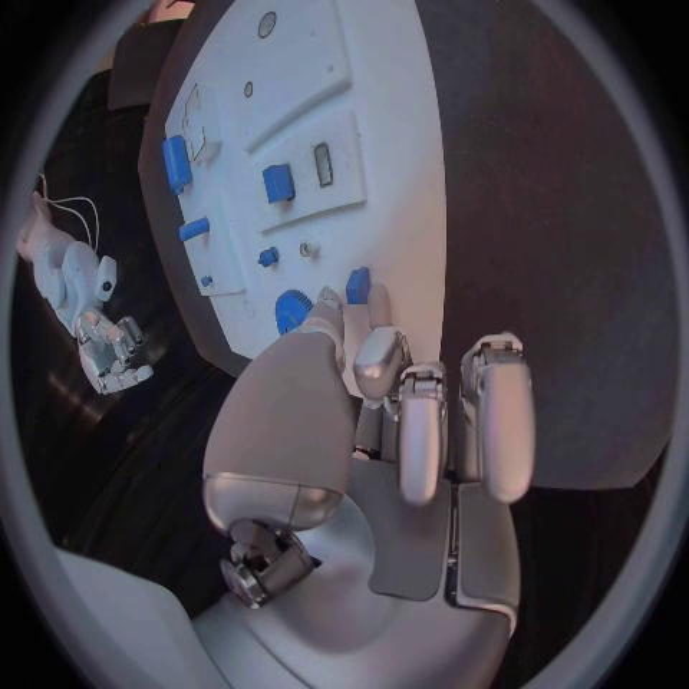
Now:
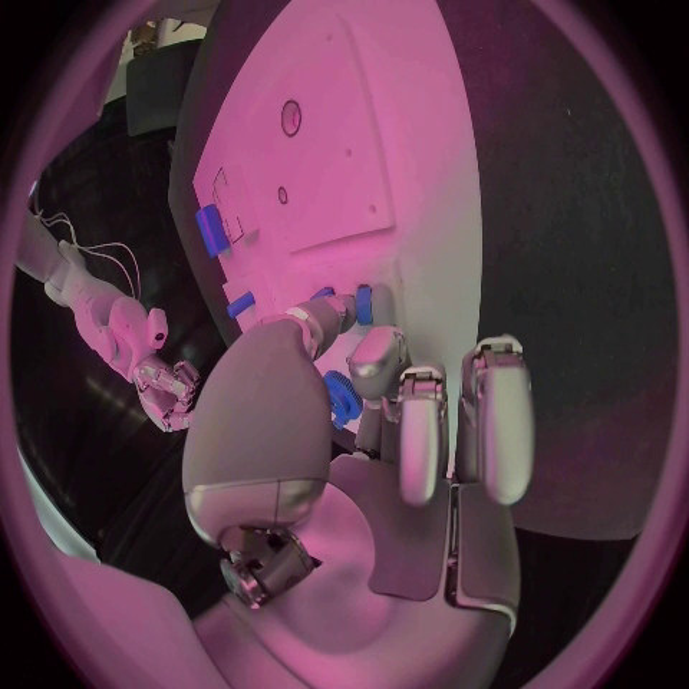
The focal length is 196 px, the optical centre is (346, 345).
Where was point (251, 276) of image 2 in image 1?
[209, 199]
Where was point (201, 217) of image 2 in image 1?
[167, 147]
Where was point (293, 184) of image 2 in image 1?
[260, 76]
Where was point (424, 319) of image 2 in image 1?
[386, 172]
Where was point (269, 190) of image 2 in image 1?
[236, 92]
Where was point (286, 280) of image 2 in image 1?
[242, 189]
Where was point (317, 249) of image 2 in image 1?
[277, 135]
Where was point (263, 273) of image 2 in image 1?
[220, 193]
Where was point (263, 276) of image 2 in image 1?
[220, 196]
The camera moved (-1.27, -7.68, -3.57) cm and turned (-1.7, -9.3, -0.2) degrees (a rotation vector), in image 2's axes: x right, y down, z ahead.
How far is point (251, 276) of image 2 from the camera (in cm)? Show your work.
Same point in image 1: (209, 199)
Lens distortion: too large to triangulate
Depth ~ 23.7 cm
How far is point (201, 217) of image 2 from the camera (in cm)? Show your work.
Same point in image 1: (167, 147)
Lens distortion: too large to triangulate
Depth ~ 20.5 cm
